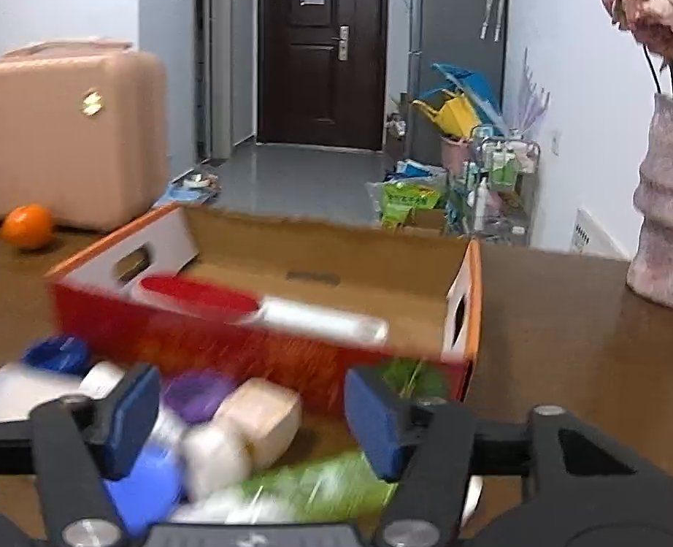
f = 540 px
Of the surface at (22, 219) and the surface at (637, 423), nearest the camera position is the surface at (637, 423).
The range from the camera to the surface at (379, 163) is 436.2 centimeters.
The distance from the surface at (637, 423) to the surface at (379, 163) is 411.2 centimeters.
